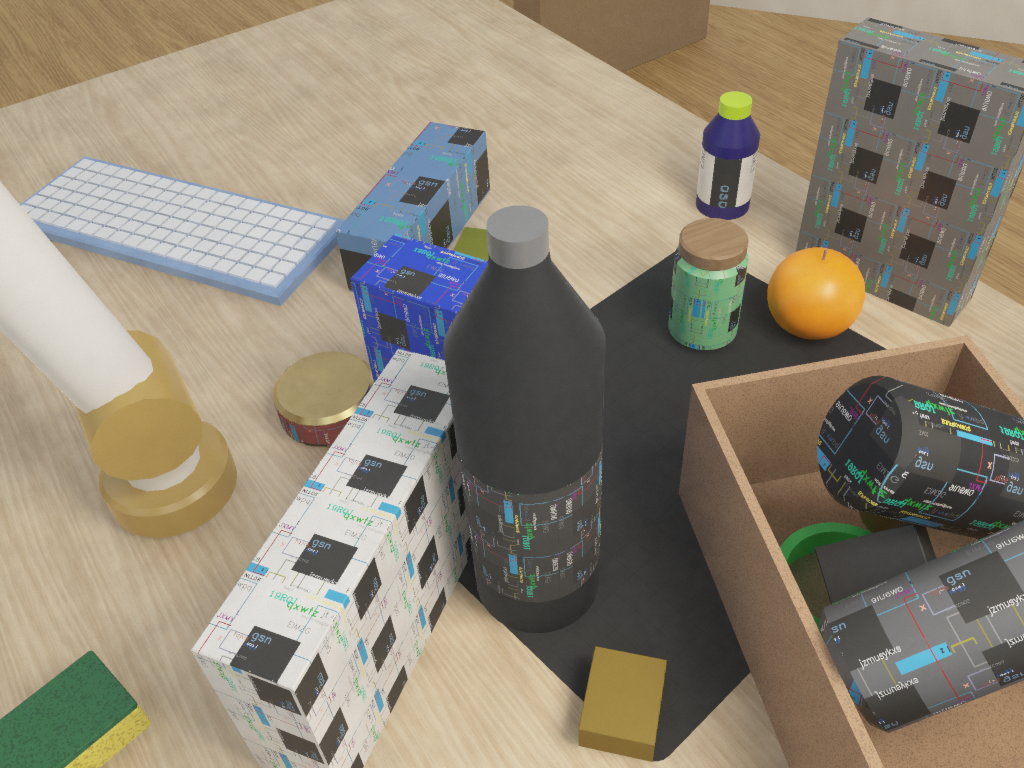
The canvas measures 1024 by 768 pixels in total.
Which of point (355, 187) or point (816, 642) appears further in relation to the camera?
point (355, 187)

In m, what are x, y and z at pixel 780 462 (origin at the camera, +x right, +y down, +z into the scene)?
(0.202, 0.059, 0.710)

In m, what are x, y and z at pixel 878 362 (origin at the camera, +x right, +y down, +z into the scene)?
(0.252, -0.015, 0.649)

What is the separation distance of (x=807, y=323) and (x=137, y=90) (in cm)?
90.9

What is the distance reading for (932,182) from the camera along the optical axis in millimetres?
768

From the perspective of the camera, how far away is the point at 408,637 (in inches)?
23.96

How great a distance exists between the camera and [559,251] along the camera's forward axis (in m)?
0.941

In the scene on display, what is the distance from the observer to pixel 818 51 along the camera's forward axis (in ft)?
8.716

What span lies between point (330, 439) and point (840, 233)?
0.489 metres

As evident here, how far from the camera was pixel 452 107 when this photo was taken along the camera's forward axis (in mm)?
1149

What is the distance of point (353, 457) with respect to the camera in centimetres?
57.0

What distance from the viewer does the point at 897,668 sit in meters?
0.472

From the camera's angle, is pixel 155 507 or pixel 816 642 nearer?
pixel 816 642

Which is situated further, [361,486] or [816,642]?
[361,486]

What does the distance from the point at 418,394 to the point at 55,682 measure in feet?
0.975

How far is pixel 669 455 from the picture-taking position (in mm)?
750

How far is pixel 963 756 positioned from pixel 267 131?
95.6cm

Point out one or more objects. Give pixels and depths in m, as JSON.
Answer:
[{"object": "bottle", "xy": [529, 429], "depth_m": 0.496}, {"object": "box", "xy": [347, 581], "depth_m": 0.509}]
